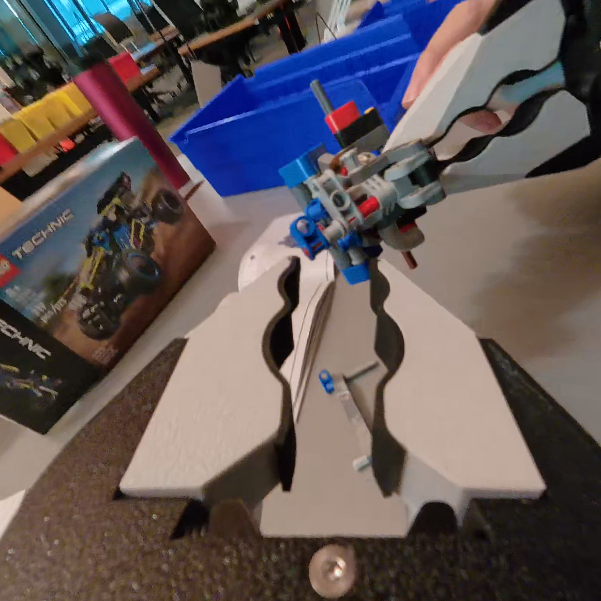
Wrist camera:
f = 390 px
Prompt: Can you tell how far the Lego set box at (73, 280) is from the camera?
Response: roughly 36.7 centimetres

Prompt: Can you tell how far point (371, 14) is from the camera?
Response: roughly 75.5 centimetres

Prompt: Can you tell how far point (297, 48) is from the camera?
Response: roughly 369.3 centimetres

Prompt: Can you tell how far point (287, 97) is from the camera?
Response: roughly 63.3 centimetres

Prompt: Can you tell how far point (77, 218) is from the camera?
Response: roughly 36.6 centimetres

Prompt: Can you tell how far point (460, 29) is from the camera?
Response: roughly 18.6 centimetres

